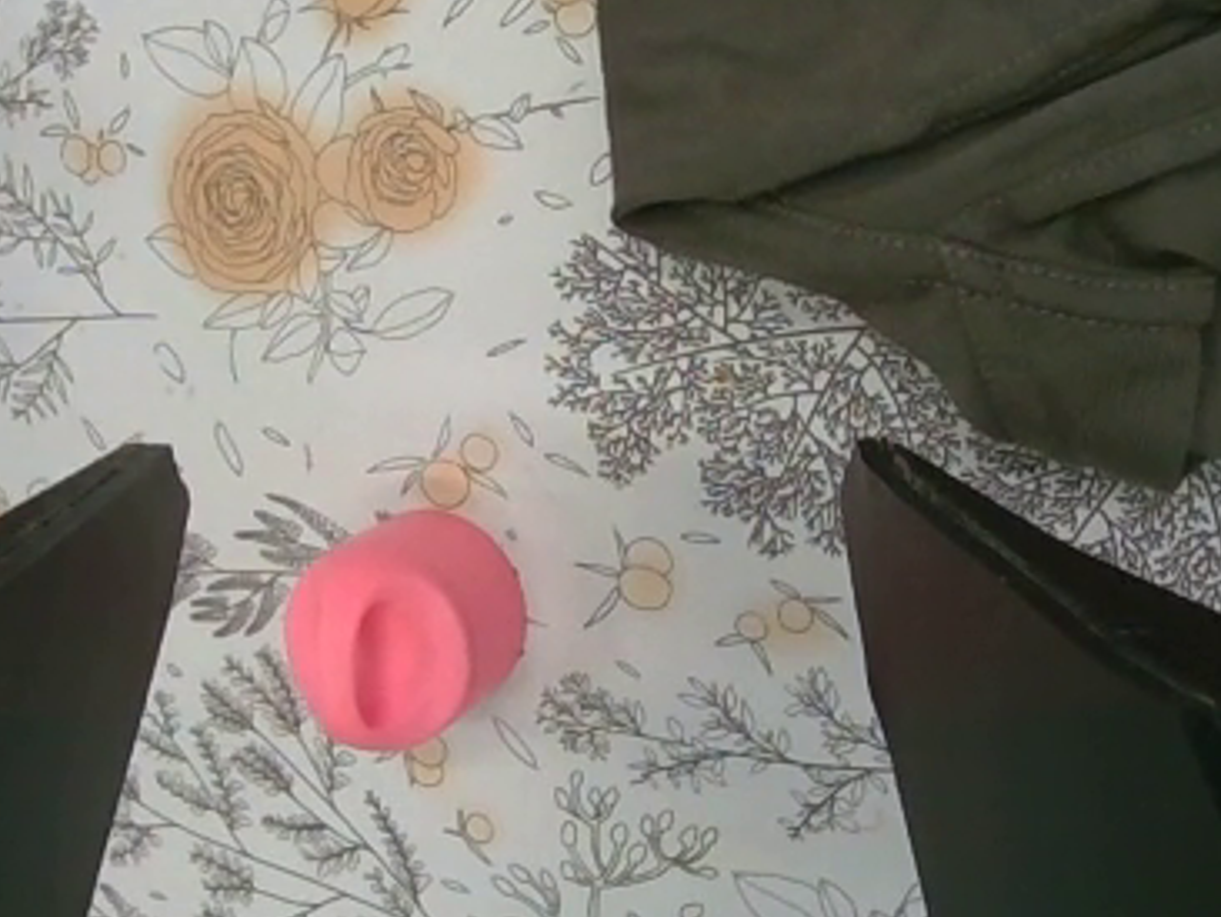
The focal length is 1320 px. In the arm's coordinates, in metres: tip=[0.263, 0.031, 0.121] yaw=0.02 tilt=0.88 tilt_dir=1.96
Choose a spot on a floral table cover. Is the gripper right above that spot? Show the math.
Floral table cover: pixel (211, 155)
Spot straight below the gripper: (750, 365)
Gap right in the image ≈ -0.123 m
Gap up in the image ≈ 0.042 m
Image right, in the arm's axes = (cos(yaw), sin(yaw)) = (cos(0.02), sin(0.02)) = (1.000, 0.020)
Image up, in the arm's axes = (-sin(yaw), cos(yaw)) = (-0.020, 1.000)
Move = gap right × image right + gap up × image up = -0.123 × (1.000, 0.020) + 0.042 × (-0.020, 1.000) = (-0.124, 0.040) m
New position = tip + move = (0.263, 0.031) + (-0.124, 0.040) = (0.139, 0.071) m
Length of the move = √((-0.124)² + 0.040²) = 0.130 m
Lined up (within 0.02 m)? 0.130 ≥ 0.02, so no
